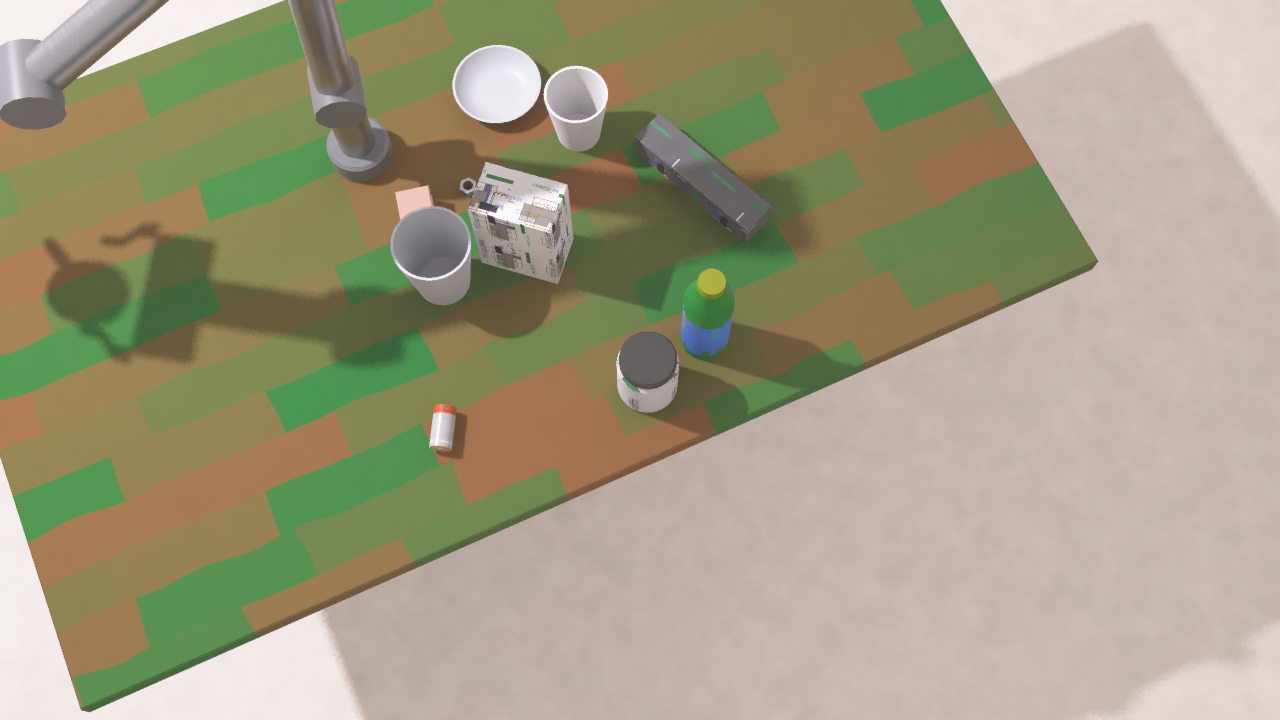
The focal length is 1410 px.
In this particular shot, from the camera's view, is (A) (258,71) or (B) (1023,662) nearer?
(A) (258,71)

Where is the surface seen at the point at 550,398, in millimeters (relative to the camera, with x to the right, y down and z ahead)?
(-105, 45, 1647)

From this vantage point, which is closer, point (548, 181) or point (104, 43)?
point (104, 43)

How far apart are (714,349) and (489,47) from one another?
1.612 ft

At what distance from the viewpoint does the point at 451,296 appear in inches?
65.16

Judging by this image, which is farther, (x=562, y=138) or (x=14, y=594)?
(x=14, y=594)

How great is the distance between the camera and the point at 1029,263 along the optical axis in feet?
5.59

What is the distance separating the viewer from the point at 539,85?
1754 millimetres

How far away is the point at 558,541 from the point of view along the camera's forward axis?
7.850 feet

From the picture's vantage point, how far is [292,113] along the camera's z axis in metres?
1.77

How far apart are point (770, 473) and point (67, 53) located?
4.742 ft

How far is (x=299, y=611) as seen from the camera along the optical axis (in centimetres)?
156.6

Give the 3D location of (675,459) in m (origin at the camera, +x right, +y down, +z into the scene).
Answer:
(0.062, 0.173, 2.440)

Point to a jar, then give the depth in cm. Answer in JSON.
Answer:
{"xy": [647, 371], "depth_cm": 155.3}

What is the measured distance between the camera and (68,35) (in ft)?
4.23

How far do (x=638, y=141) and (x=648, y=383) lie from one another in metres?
0.34

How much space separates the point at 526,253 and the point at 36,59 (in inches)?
22.05

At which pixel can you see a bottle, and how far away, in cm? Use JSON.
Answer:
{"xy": [707, 315], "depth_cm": 153.6}

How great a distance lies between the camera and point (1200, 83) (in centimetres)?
268.0
